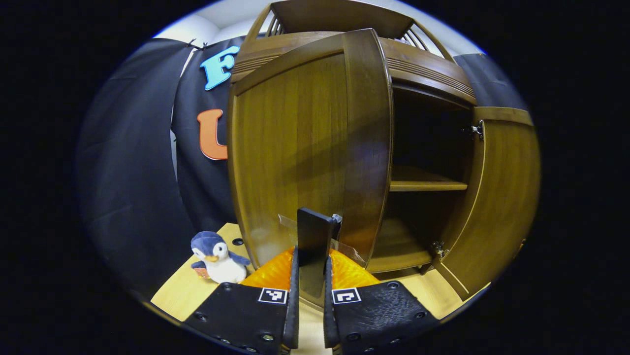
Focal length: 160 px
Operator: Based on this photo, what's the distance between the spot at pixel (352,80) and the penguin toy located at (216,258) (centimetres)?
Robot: 44.1 cm
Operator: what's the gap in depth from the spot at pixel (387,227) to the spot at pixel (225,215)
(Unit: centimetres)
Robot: 18.7 cm
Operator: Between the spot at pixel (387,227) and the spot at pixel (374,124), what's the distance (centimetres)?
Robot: 55.2 cm
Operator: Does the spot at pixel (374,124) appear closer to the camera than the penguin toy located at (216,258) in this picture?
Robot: Yes
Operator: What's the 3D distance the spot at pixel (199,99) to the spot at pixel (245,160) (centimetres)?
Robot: 70.7 cm
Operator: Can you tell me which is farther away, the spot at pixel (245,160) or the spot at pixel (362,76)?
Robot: The spot at pixel (245,160)
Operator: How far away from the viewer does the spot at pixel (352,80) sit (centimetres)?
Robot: 11.7 cm
